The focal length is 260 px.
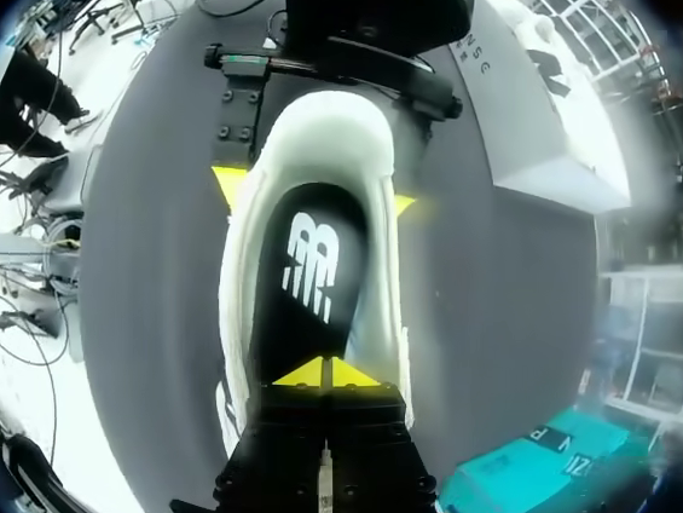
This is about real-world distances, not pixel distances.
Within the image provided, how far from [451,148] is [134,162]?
29.5 centimetres

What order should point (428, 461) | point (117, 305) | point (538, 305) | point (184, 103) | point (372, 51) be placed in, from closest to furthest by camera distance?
1. point (372, 51)
2. point (117, 305)
3. point (184, 103)
4. point (428, 461)
5. point (538, 305)

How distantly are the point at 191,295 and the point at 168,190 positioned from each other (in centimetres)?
8.7

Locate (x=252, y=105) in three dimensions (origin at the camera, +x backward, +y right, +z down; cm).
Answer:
(-10.9, -4.5, -7.8)

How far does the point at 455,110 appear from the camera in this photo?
0.396ft

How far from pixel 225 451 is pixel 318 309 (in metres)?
0.176

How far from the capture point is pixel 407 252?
0.199 m

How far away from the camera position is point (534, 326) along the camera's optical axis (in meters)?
0.227

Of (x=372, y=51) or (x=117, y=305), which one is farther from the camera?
(x=117, y=305)

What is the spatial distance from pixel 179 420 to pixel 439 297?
0.825ft

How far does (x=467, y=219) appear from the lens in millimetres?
213

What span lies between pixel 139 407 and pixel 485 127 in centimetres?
44.2

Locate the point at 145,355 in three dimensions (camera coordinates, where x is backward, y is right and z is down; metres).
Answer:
(-0.154, -0.162, 0.081)

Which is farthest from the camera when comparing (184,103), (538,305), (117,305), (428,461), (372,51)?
(538,305)

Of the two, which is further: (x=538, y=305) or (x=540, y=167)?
(x=538, y=305)

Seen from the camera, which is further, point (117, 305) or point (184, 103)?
point (184, 103)

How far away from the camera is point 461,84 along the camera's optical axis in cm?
22.9

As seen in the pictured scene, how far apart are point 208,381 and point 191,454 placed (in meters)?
0.092

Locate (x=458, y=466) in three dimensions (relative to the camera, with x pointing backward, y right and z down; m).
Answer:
(-0.199, 0.142, 0.243)

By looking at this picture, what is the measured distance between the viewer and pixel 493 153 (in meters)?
0.214

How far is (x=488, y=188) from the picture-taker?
222mm

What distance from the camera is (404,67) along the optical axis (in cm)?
10.4

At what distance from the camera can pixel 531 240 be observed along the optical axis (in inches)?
9.10
